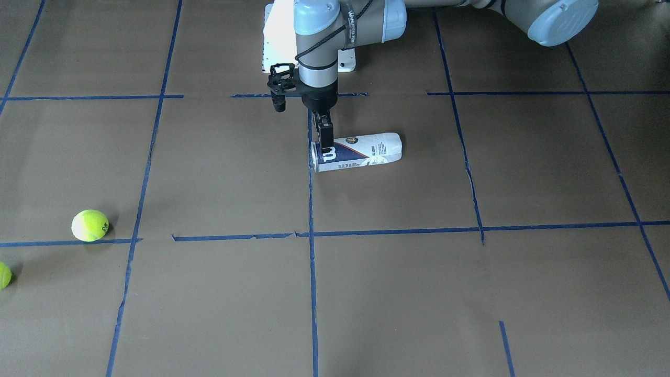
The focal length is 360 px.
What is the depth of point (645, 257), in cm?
84.7
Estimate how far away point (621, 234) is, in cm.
86.9
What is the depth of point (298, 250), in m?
0.816
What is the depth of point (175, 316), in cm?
75.2
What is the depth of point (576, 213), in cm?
88.2
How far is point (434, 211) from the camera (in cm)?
87.0
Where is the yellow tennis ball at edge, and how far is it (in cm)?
(6, 273), 74.0 cm
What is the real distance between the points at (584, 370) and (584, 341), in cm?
5.8
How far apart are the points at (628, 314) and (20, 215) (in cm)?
136.8
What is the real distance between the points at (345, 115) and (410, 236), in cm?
36.4
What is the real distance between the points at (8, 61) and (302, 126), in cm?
82.9
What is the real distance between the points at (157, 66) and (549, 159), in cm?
109.5
